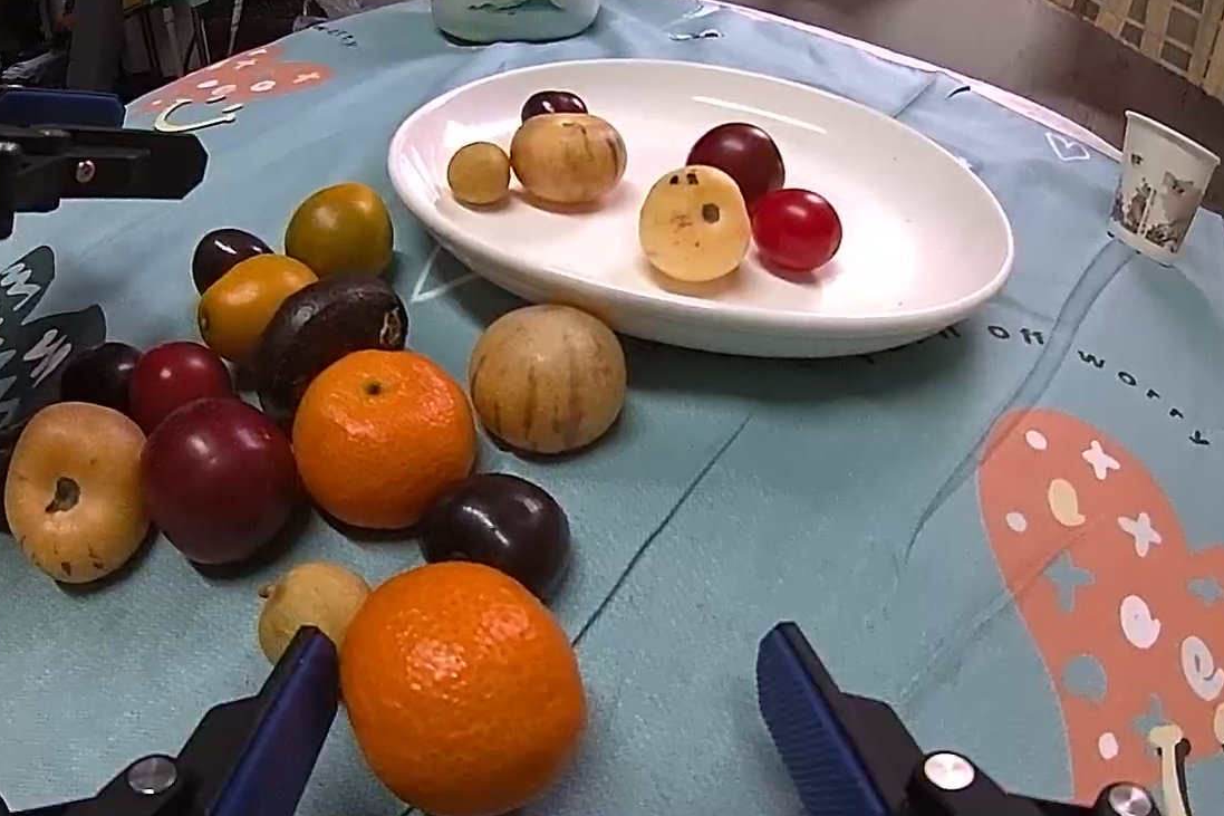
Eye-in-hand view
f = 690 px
Told to pick the object farther right in the photo, which should the robot choose: the orange @ (464, 697) or the apple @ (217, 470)?
A. the apple B. the orange
B.
If you index the photo as a matrix with rows counted from the top, does the small tan fruit @ (546, 375) sit in a later row than the orange @ (464, 697)?
A. yes B. no
B.
Which side edge of the image, right or left, would the white oval plate @ (929, 239) reach first if pushed sideways along the shortest route out?
A. right B. left
A.
Right or left: which direction should I push the apple to widen its gap from the photo's centre line?
A. left B. right
A.
